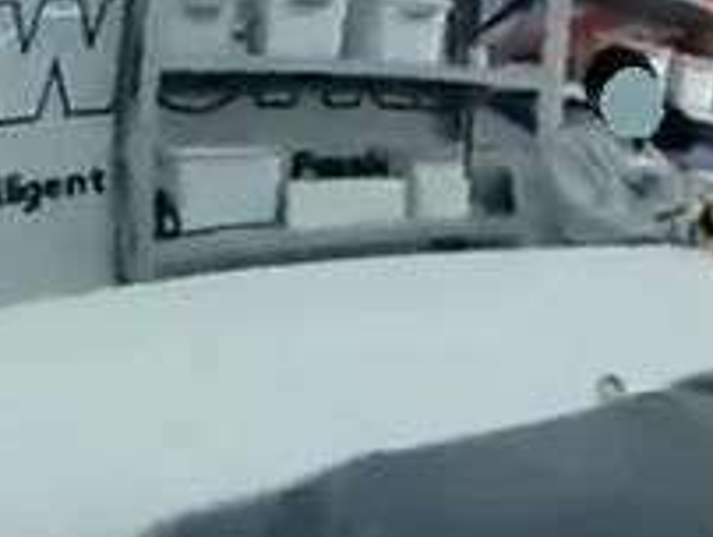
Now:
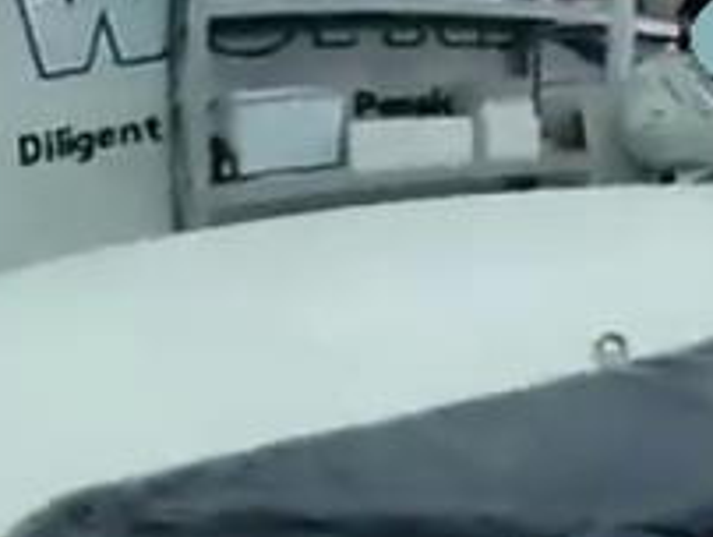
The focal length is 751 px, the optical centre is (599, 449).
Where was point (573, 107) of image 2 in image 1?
[503, 171]
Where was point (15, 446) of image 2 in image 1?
[28, 457]
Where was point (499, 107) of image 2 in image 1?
[431, 170]
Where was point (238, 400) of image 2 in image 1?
[230, 423]
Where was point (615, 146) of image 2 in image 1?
[543, 209]
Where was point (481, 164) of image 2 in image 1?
[413, 225]
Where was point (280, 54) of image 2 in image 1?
[224, 112]
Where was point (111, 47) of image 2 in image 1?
[61, 97]
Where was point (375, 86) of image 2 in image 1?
[313, 146]
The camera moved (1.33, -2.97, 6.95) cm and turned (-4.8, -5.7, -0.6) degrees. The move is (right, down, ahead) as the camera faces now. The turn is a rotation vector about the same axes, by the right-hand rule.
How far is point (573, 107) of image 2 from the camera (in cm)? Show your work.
Match in image 1: (503, 171)
Lens distortion: too large to triangulate
Depth ≈ 289.8 cm
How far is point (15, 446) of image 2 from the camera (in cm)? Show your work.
Match in image 1: (28, 457)
Lens distortion: too large to triangulate
Depth ≈ 32.5 cm
